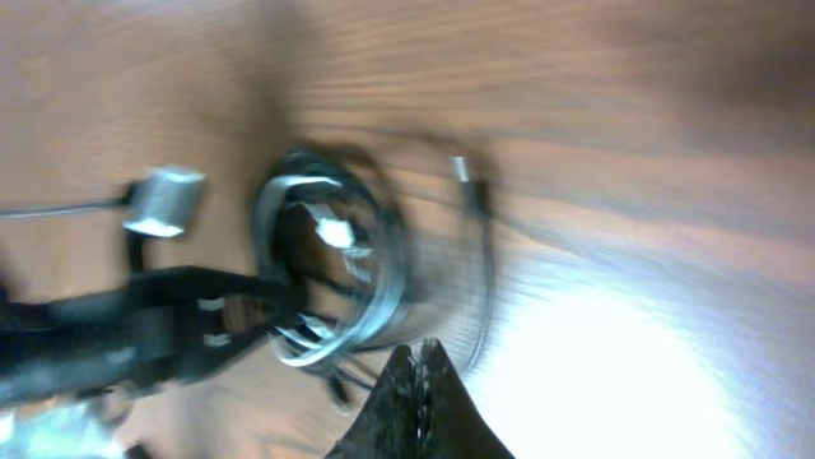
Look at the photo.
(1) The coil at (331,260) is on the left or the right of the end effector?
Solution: Left.
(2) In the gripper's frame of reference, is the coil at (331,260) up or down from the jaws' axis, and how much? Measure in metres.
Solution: Move the gripper 0.065 metres down.
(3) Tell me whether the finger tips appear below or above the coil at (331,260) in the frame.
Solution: The finger tips appear below the coil at (331,260) in the frame.
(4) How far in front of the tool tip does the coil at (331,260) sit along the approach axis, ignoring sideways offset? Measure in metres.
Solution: Estimated 0.173 metres.
